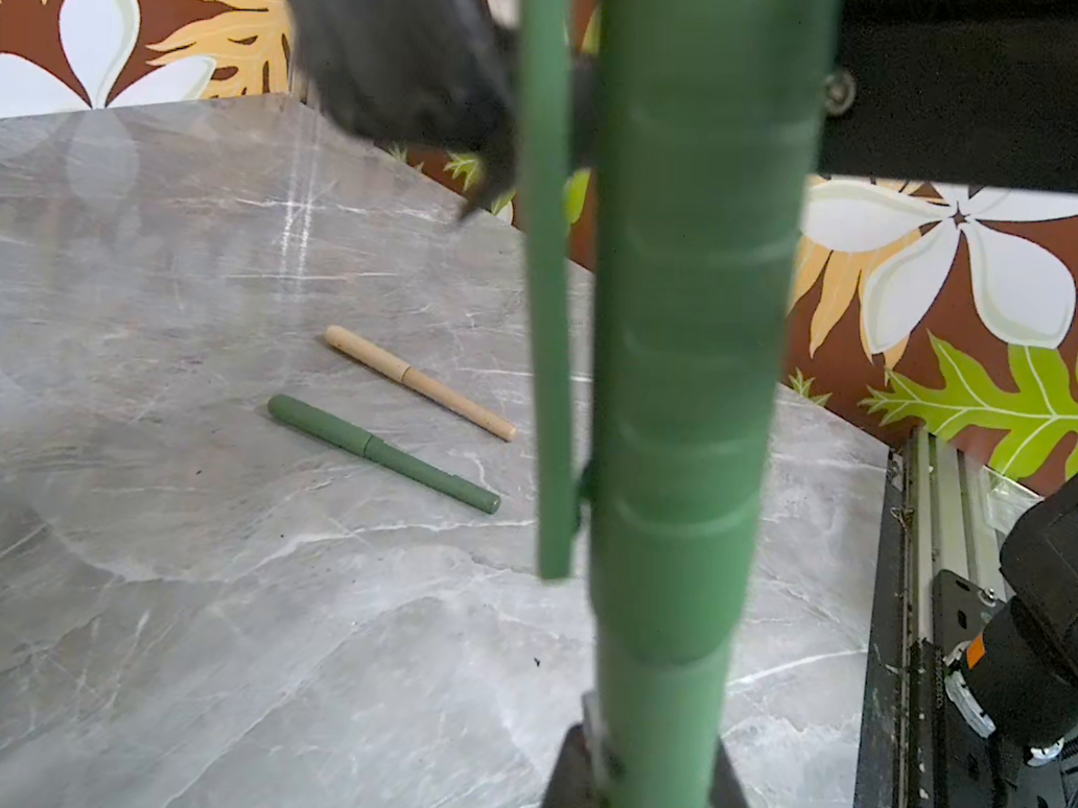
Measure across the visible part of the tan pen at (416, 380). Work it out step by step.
Real size ≈ 13.8 cm
Opposite edges: (326, 330), (514, 435)
Apparent size = √((514 − 326)² + (435 − 330)²) = 215 px
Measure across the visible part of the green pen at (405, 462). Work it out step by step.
Real size ≈ 13.8 cm
Opposite edges: (268, 401), (498, 503)
Apparent size = √((498 − 268)² + (503 − 401)²) = 252 px
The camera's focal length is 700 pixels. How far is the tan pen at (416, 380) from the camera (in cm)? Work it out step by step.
Depth = focal length × real size ÷ apparent size = 700 × 13.8 ÷ 215 = 44.9 cm
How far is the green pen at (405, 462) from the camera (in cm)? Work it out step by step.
Depth = focal length × real size ÷ apparent size = 700 × 13.8 ÷ 252 = 38.3 cm
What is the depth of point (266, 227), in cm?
54.1
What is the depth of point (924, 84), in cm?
9.3
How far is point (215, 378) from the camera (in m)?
0.402
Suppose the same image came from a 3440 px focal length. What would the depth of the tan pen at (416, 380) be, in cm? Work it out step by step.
Depth = focal length × real size ÷ apparent size = 3440 × 13.8 ÷ 215 = 220.8 cm
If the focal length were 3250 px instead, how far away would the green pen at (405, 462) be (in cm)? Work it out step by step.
Depth = focal length × real size ÷ apparent size = 3250 × 13.8 ÷ 252 = 178.0 cm
